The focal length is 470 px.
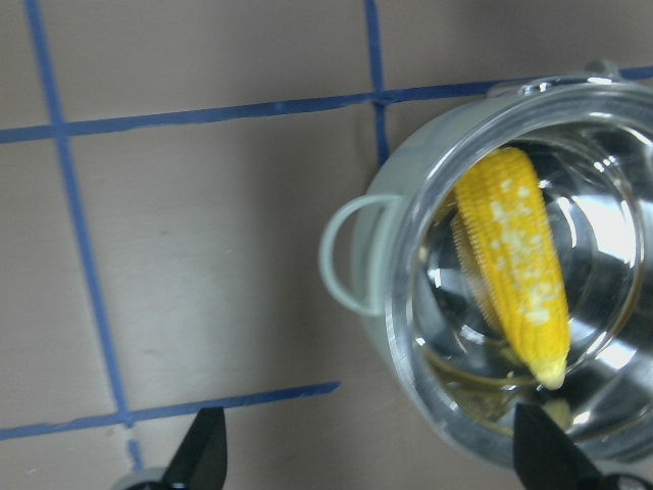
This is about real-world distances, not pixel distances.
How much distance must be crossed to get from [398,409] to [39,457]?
329 millimetres

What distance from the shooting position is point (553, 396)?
35.6 cm

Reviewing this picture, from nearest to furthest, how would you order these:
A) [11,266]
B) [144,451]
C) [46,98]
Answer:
[46,98] → [11,266] → [144,451]

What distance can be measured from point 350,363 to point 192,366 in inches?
5.54

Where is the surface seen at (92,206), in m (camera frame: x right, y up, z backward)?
(-0.197, 0.031, -0.388)

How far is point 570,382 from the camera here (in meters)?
0.364

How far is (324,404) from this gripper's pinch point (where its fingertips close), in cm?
28.6

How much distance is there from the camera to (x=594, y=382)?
0.356 metres

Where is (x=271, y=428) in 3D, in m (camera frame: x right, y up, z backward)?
(-0.054, -0.169, -0.433)

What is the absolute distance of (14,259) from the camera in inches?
15.42

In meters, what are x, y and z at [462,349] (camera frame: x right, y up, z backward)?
(0.108, -0.087, -0.389)

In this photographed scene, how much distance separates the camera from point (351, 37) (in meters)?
0.376

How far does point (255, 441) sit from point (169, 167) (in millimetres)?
257

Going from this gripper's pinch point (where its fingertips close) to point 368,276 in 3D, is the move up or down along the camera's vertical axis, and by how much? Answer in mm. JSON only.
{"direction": "up", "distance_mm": 38}

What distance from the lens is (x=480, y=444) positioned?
30.6cm

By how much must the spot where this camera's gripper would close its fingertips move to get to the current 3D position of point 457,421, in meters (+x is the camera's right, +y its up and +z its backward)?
(0.069, -0.054, -0.140)

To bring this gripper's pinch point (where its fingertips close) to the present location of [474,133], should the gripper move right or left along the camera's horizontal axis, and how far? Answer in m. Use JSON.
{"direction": "right", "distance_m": 0.071}

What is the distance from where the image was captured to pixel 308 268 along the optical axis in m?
0.410

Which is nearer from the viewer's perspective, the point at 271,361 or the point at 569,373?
the point at 569,373

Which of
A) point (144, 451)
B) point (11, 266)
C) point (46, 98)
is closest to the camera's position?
point (46, 98)

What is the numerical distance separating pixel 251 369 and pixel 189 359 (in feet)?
0.181

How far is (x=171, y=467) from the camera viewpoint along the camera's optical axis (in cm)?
11.3

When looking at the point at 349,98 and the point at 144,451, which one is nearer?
the point at 349,98

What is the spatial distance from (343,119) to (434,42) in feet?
0.313

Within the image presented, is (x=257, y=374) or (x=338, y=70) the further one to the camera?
(x=257, y=374)

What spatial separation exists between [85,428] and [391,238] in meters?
0.336

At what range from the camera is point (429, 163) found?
28.4 cm
